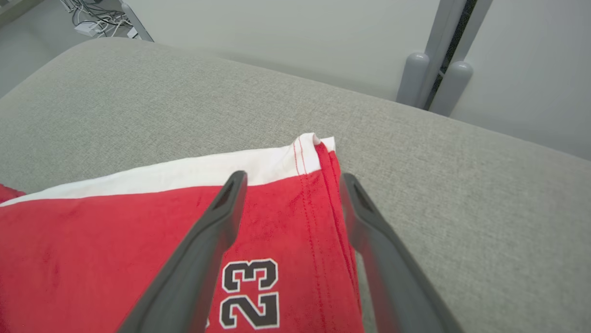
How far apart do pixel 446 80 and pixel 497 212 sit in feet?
1.146

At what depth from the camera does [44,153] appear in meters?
0.244

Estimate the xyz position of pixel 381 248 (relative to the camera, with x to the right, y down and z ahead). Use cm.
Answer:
(2.5, 2.4, 6.9)

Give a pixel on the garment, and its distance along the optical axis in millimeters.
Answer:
(108, 245), 150 millimeters

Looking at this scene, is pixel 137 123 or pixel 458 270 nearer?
pixel 458 270

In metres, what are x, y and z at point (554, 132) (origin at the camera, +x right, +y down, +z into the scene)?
(0.439, -0.058, 0.379)

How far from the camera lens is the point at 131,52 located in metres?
0.355

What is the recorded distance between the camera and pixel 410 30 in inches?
15.11

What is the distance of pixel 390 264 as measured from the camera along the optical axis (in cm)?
6.5

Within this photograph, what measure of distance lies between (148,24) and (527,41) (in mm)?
1041

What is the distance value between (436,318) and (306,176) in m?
0.126

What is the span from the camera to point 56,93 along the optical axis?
0.317m

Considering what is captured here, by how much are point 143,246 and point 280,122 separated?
14.1 centimetres

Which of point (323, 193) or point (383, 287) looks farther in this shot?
point (323, 193)

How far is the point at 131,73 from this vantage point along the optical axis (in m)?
0.313

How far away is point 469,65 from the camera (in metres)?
0.376

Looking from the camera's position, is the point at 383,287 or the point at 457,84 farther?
the point at 457,84

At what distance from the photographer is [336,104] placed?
0.228m
